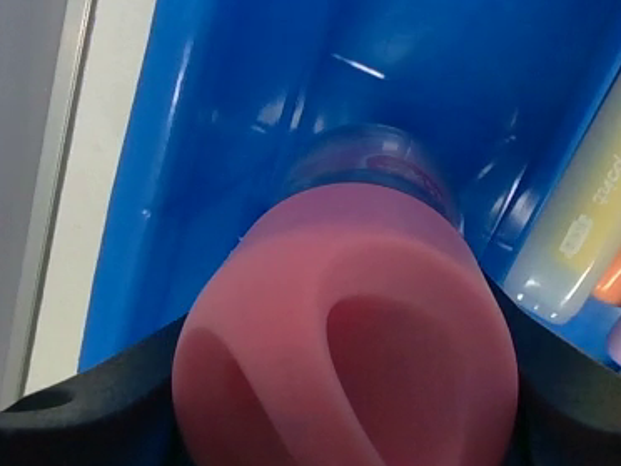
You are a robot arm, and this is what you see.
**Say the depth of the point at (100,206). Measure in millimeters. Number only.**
276

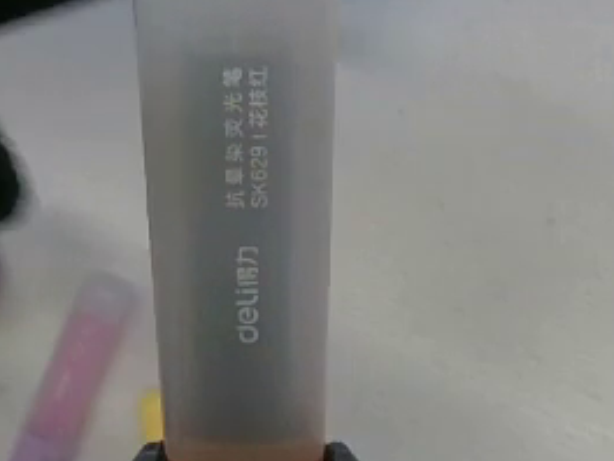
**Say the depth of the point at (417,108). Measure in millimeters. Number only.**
392

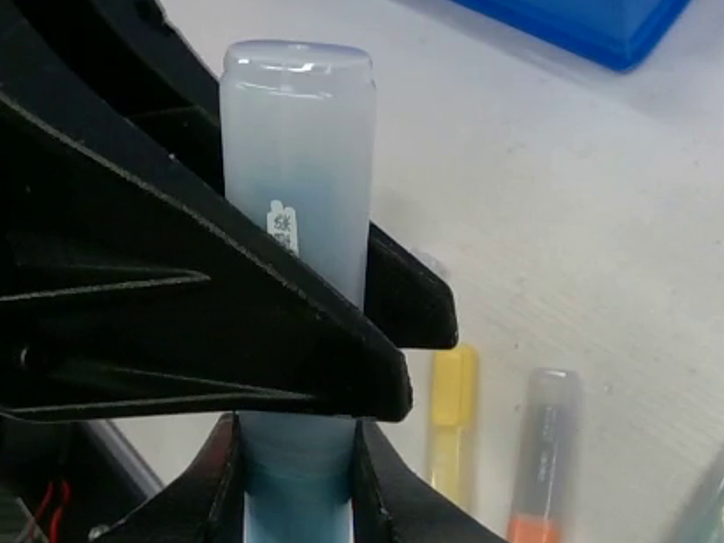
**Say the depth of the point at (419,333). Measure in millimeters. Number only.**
123

